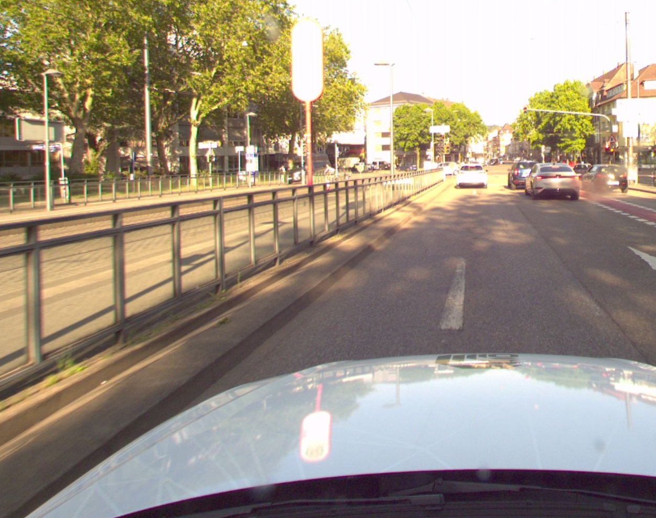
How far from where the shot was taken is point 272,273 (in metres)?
6.58

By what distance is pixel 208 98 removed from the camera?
44476mm

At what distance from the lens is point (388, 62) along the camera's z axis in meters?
15.3

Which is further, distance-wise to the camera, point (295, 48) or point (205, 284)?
point (295, 48)

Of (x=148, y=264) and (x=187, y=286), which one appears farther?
(x=148, y=264)

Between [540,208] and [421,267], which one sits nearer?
[421,267]

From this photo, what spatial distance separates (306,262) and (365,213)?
441cm

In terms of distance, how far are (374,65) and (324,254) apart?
9551 millimetres

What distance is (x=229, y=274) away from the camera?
588 centimetres

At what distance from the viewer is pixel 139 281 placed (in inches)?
259

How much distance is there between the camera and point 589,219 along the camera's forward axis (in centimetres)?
1203

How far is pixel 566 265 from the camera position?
7.01m

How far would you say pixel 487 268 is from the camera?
7079mm

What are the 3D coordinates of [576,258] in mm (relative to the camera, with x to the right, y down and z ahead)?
(3879, 79, 7451)

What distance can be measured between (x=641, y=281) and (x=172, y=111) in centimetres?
6373

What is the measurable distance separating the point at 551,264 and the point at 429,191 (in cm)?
1664

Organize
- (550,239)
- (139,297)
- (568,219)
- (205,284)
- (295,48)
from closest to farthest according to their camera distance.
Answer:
(205,284) < (139,297) < (295,48) < (550,239) < (568,219)

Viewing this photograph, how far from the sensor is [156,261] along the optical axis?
25.4ft

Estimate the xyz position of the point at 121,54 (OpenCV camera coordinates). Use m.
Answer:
(-13.98, -14.32, 38.85)

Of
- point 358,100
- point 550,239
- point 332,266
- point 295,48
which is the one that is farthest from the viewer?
point 358,100

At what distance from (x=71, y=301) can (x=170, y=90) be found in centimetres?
5023

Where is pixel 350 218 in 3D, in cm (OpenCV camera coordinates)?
(50, -79, 1048)

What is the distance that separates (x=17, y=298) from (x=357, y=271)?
364cm
